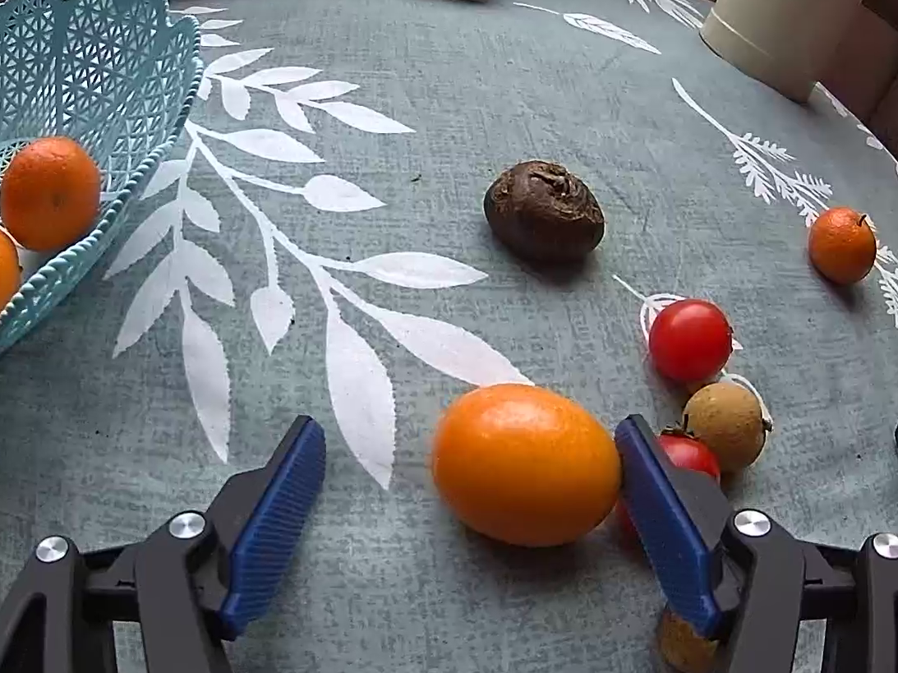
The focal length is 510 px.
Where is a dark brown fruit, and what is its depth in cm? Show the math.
Position in the image: (541, 210)
Opposite edges: (502, 172), (585, 255)
Size in pixels = sqrt((585 - 502)^2 + (255 - 172)^2) = 117 px
Actual size: about 4.0 cm
Depth = focal length * actual size / size in pixels = 510 * 4.0 / 117 = 17.4 cm
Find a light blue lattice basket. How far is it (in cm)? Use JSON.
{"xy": [99, 66], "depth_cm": 16.5}
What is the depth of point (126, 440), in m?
0.11
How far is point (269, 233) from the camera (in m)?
0.16
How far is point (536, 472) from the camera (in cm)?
9.7
